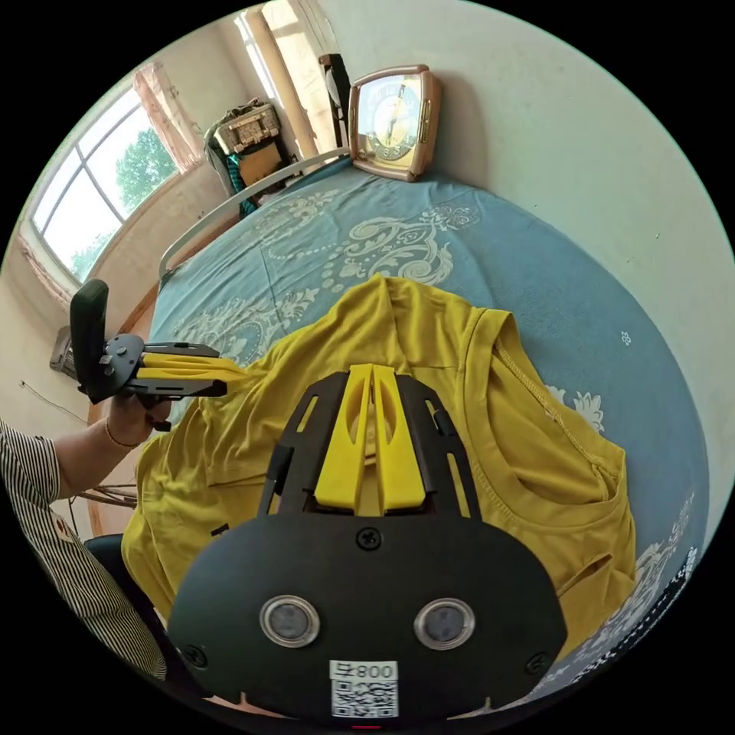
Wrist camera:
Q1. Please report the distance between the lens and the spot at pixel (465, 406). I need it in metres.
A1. ~0.228 m

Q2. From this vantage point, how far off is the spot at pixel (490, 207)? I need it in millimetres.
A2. ~386 mm

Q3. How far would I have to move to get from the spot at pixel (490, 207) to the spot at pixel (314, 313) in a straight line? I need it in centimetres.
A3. ~49.9 cm

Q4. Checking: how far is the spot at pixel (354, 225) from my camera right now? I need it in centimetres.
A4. ~44.4 cm

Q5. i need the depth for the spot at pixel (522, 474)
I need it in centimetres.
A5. ~18.2 cm

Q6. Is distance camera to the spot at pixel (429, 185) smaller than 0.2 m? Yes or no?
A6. no

